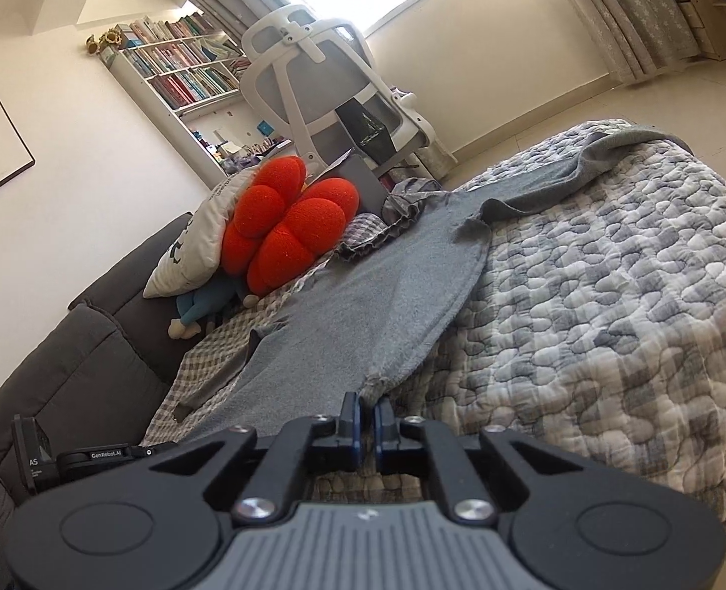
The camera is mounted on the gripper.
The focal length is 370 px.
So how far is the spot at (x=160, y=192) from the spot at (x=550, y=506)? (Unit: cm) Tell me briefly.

roughly 171.6 centimeters

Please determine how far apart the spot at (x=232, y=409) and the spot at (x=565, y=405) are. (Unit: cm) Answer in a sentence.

It comes to 33.7 centimeters.

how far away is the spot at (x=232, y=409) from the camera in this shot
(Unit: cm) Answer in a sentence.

It's 37.8 centimeters away.

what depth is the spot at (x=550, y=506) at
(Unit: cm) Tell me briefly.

Depth: 5.0 centimeters.

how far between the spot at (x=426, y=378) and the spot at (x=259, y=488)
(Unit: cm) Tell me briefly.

Approximately 20.1 centimeters.

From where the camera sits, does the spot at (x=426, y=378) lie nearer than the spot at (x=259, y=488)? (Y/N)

N

